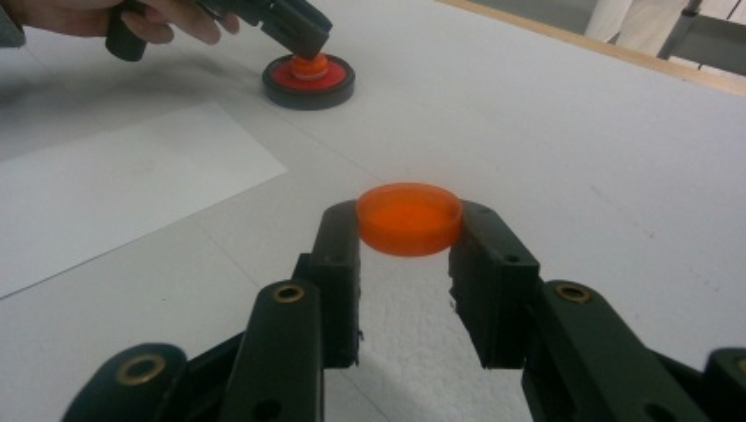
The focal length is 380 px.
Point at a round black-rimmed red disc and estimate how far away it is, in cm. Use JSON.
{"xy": [299, 94], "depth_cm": 26.6}
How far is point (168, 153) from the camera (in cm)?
23.0
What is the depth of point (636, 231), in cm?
20.2
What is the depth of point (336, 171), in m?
0.226
